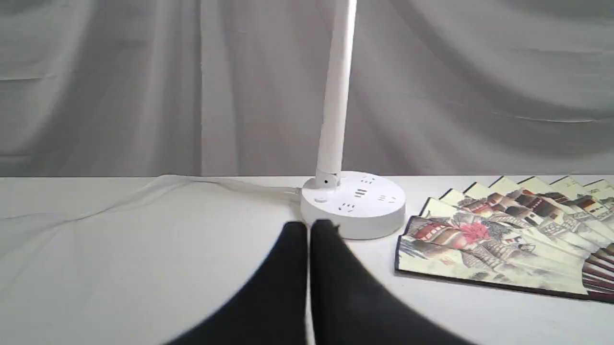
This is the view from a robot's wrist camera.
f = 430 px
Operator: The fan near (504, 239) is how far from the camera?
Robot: Around 0.54 m.
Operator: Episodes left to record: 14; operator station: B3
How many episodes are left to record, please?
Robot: There are 14 episodes left to record.
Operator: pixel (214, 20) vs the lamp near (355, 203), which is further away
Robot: Pixel (214, 20).
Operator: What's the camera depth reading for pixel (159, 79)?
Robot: Around 1.39 m.
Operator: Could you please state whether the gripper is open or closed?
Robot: The gripper appears to be closed.
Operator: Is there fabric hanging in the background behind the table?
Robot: Yes, fabric is hanging behind the table.
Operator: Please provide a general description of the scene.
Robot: A white tabletop stands before a grey curtain. A white rounded base with an upright pole and a trailing cable rests near the back of the table, and a pleated object with a floral pattern lies spread out on the right. Dark, blurred gripper parts are visible at the bottom centre.
